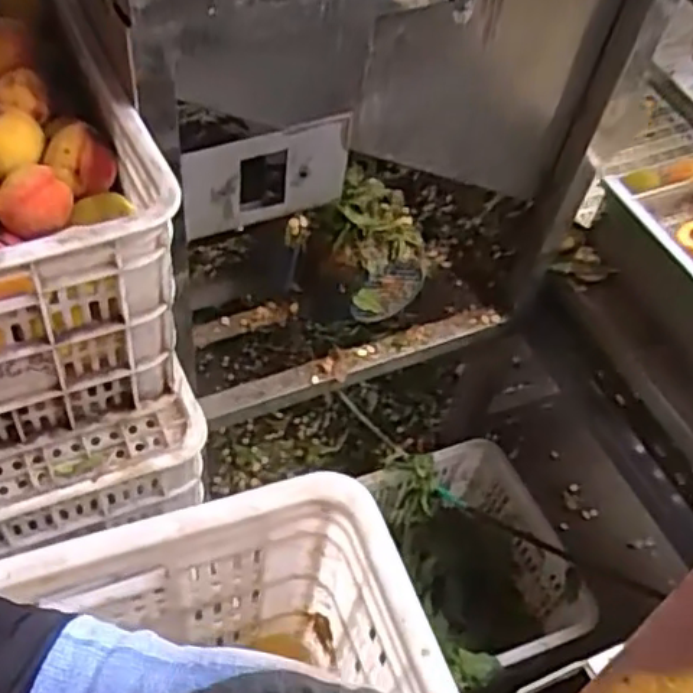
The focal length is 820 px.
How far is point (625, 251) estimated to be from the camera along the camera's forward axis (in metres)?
1.310

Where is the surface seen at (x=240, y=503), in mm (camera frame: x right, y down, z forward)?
(-66, 97, 495)

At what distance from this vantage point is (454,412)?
1836 millimetres

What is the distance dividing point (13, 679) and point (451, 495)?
1173mm

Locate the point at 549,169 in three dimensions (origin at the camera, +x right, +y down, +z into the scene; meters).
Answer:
(0.262, -0.229, 1.130)

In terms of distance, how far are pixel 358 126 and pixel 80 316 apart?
1.322ft

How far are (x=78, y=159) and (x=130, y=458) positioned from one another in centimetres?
29.9

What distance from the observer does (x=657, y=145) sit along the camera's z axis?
5.285 ft

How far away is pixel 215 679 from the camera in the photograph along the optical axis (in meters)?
0.302

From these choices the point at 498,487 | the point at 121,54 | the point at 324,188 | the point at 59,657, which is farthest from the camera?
the point at 498,487

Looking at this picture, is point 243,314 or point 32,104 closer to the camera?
point 32,104

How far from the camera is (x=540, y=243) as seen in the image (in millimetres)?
1251

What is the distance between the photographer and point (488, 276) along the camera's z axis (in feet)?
4.549

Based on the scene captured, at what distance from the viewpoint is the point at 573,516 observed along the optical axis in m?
1.702

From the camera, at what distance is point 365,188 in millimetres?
1208

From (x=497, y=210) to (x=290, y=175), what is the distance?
480mm

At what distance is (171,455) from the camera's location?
0.833 meters

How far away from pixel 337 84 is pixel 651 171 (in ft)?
2.833

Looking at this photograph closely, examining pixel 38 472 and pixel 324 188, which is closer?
pixel 38 472

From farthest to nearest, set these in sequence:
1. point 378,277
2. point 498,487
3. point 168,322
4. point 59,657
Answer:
point 498,487, point 378,277, point 168,322, point 59,657

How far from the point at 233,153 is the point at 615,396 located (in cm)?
87.9

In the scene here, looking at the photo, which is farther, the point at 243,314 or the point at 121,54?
the point at 243,314

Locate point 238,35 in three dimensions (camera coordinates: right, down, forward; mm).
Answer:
(-98, -275, 747)
